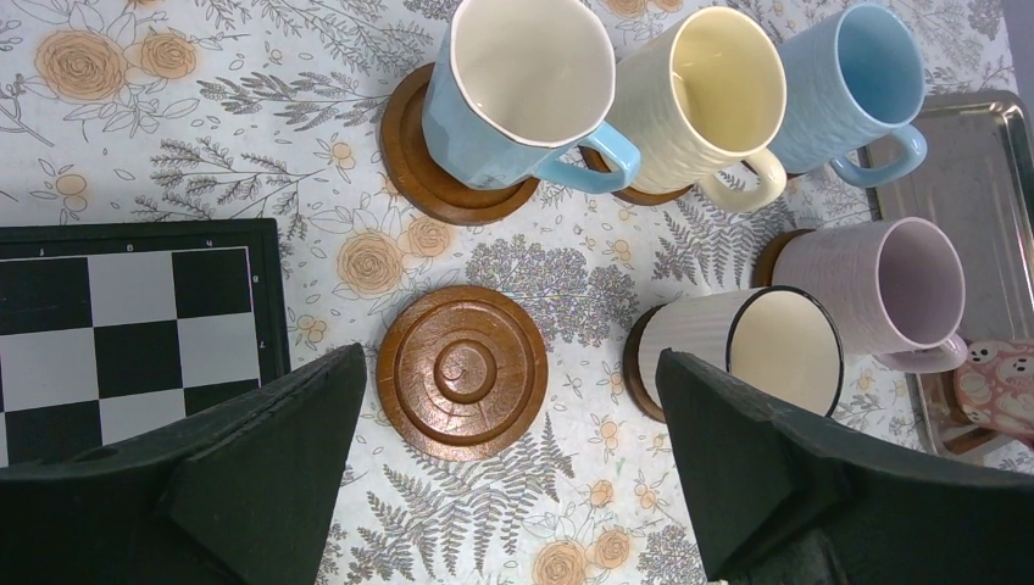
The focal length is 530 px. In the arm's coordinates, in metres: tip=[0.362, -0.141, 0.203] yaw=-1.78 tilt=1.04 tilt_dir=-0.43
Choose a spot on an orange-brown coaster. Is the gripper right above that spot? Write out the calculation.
Orange-brown coaster: pixel (461, 360)
Spot straight below the gripper: (409, 363)
Gap right in the image: about 0.033 m
Gap up in the image: about 0.003 m
Image right, in the arm's axes = (cos(yaw), sin(yaw)) = (cos(-1.78), sin(-1.78)) = (-0.208, -0.978)
Image up, in the arm's axes = (-sin(yaw), cos(yaw)) = (0.978, -0.208)
Move = gap right * image right + gap up * image up = 0.033 * (-0.208, -0.978) + 0.003 * (0.978, -0.208) = (-0.004, -0.033) m
Goal = tip + move = (0.362, -0.141) + (-0.004, -0.033) = (0.358, -0.174) m
Distance to move = sqrt((-0.004)^2 + (-0.033)^2) = 0.033 m
Lined up (within 0.02 m)? 0.033 >= 0.02, so no
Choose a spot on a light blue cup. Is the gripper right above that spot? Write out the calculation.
Light blue cup: pixel (852, 60)
Spot straight below the gripper: (409, 363)
Gap right in the image: about 0.319 m
Gap up in the image: about 0.231 m
Image right, in the arm's axes = (cos(yaw), sin(yaw)) = (cos(-1.78), sin(-1.78)) = (-0.208, -0.978)
Image up, in the arm's axes = (-sin(yaw), cos(yaw)) = (0.978, -0.208)
Move = gap right * image right + gap up * image up = 0.319 * (-0.208, -0.978) + 0.231 * (0.978, -0.208) = (0.160, -0.360) m
Goal = tip + move = (0.362, -0.141) + (0.160, -0.360) = (0.522, -0.501) m
Distance to move = sqrt(0.160^2 + (-0.360)^2) = 0.394 m
Lined up (within 0.02 m)? 0.394 >= 0.02, so no
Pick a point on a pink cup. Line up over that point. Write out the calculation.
Pink cup: pixel (877, 268)
Spot straight below the gripper: (409, 363)
Gap right in the image: about 0.287 m
Gap up in the image: about 0.062 m
Image right, in the arm's axes = (cos(yaw), sin(yaw)) = (cos(-1.78), sin(-1.78)) = (-0.208, -0.978)
Image up, in the arm's axes = (-sin(yaw), cos(yaw)) = (0.978, -0.208)
Move = gap right * image right + gap up * image up = 0.287 * (-0.208, -0.978) + 0.062 * (0.978, -0.208) = (0.001, -0.294) m
Goal = tip + move = (0.362, -0.141) + (0.001, -0.294) = (0.363, -0.435) m
Distance to move = sqrt(0.001^2 + (-0.294)^2) = 0.294 m
Lined up already (within 0.02 m)? 0.294 >= 0.02, so no
